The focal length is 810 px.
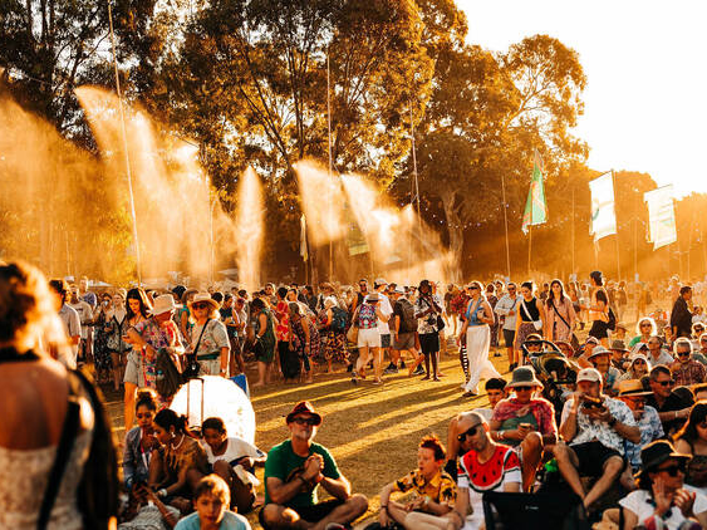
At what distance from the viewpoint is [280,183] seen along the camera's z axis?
33.0 m

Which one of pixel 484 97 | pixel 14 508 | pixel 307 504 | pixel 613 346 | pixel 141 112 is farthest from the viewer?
pixel 484 97

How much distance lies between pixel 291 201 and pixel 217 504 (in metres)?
28.3

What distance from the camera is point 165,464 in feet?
22.7

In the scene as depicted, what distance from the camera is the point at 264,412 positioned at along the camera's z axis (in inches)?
506

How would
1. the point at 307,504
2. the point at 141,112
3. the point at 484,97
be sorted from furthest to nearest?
the point at 484,97, the point at 141,112, the point at 307,504

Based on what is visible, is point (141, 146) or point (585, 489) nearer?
point (585, 489)

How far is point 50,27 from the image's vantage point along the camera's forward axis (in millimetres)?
26930

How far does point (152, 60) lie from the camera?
2953cm

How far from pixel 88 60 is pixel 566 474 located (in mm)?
24915

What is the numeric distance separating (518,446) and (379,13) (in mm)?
25754

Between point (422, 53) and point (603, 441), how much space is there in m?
27.8

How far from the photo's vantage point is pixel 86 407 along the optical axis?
2.52 metres

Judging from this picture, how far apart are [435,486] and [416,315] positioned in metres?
9.35

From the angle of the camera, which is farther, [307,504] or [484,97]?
[484,97]

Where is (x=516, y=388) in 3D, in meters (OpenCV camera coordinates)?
(1.50, 1.14, 7.44)

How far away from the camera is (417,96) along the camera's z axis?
108ft

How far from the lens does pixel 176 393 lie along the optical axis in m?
8.12

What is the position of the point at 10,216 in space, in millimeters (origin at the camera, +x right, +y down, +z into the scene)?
(-12209, -1722, 28892)

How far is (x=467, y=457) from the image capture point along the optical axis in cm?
612

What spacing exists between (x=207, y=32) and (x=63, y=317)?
22087mm

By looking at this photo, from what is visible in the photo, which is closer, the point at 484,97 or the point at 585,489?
the point at 585,489

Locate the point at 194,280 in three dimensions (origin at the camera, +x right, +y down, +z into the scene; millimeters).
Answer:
(-13893, 1367, 70617)
